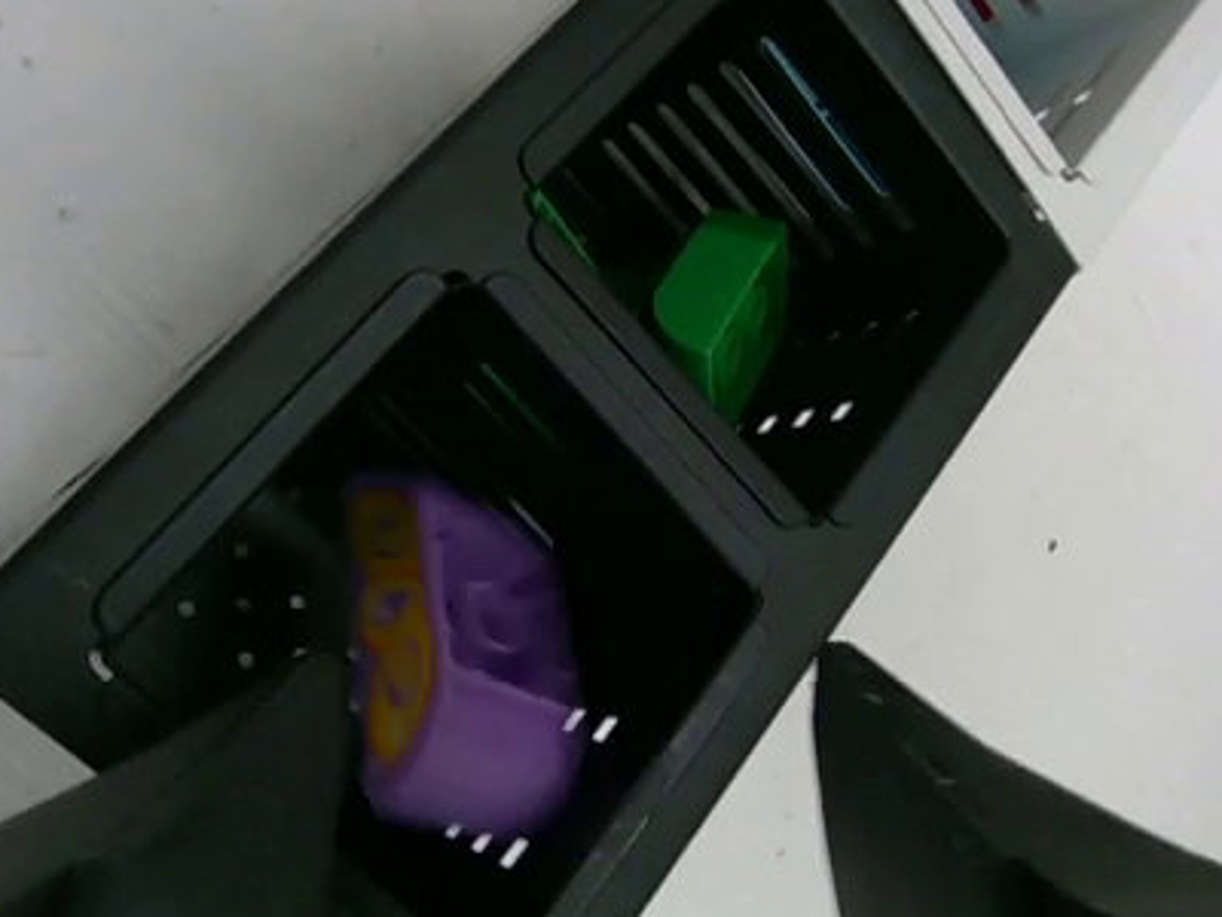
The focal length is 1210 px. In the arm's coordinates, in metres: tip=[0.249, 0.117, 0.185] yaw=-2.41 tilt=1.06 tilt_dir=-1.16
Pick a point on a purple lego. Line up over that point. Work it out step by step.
Purple lego: pixel (468, 680)
Spot straight below the gripper: (457, 670)
Error right in the picture ~ 0.002 m
Error up in the picture ~ -0.002 m
Picture right, in the arm's axes = (cos(yaw), sin(yaw)) = (cos(-2.41), sin(-2.41)) = (-0.744, -0.668)
Picture up, in the arm's axes = (-sin(yaw), cos(yaw)) = (0.668, -0.744)
Move = error right * picture right + error up * picture up = 0.002 * (-0.744, -0.668) + (-0.002) * (0.668, -0.744) = (-0.003, 0.000) m
Target = tip + move = (0.249, 0.117) + (-0.003, 0.000) = (0.246, 0.117) m
Length of the move = sqrt((-0.003)**2 + 0.000**2) = 0.003 m
Already lined up (within 0.02 m)? 0.003 < 0.02, so yes
